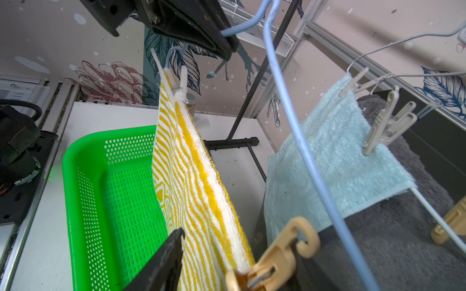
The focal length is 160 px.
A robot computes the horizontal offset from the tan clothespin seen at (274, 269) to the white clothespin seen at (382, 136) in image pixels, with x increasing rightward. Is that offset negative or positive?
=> positive
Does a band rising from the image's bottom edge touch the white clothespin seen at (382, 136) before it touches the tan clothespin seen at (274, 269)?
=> no
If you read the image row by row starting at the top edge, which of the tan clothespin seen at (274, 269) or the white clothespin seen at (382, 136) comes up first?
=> the white clothespin
